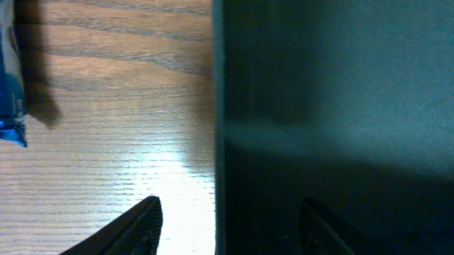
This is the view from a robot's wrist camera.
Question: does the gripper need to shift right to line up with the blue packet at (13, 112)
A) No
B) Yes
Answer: A)

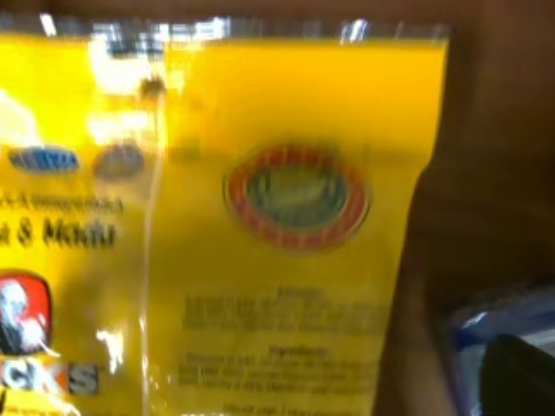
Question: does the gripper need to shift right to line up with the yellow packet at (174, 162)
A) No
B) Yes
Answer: A)

